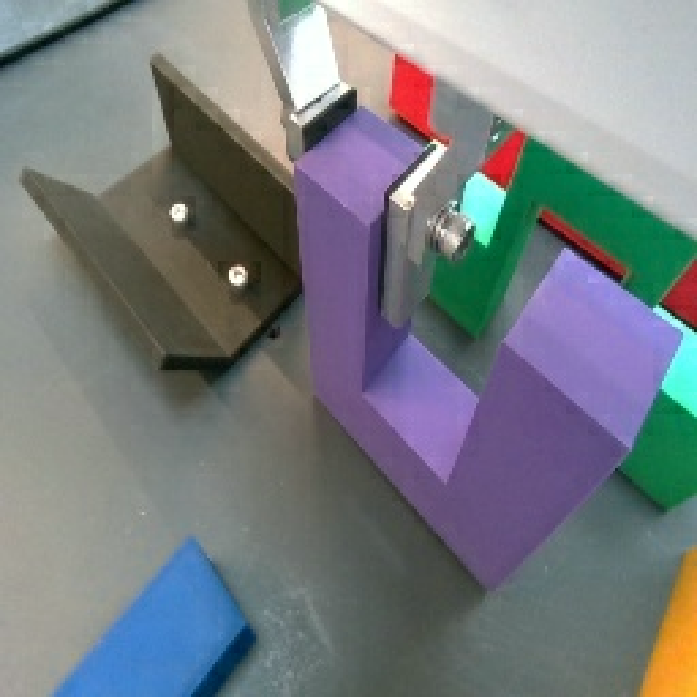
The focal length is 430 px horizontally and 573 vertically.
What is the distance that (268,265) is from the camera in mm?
229

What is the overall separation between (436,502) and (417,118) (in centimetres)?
19.7

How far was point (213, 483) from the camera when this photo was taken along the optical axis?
0.607ft

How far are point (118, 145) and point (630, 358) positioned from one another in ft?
0.96

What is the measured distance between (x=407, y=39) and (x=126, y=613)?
14.7 cm

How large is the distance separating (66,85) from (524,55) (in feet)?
1.12

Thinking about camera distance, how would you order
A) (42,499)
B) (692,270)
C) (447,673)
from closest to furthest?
(447,673), (42,499), (692,270)

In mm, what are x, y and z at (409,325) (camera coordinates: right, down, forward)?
(30, -7, 184)

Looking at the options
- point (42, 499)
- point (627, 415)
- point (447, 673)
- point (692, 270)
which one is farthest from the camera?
point (692, 270)

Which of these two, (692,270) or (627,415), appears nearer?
(627,415)

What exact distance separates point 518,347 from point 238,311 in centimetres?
15.0

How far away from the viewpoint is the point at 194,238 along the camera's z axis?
0.23 meters

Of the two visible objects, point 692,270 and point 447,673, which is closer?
point 447,673

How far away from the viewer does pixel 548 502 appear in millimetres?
117

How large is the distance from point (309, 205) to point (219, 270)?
0.348 ft

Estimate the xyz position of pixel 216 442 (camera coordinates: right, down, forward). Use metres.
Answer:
(-0.056, 0.032, 0.193)

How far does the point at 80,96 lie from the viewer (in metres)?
0.29

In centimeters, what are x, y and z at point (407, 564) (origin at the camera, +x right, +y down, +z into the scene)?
(2.7, 6.7, 17.3)

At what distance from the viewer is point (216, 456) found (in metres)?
0.19

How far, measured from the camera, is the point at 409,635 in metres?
0.16

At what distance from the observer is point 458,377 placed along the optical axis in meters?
0.21

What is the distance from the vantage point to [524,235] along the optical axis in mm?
181

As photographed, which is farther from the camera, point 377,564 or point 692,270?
point 692,270
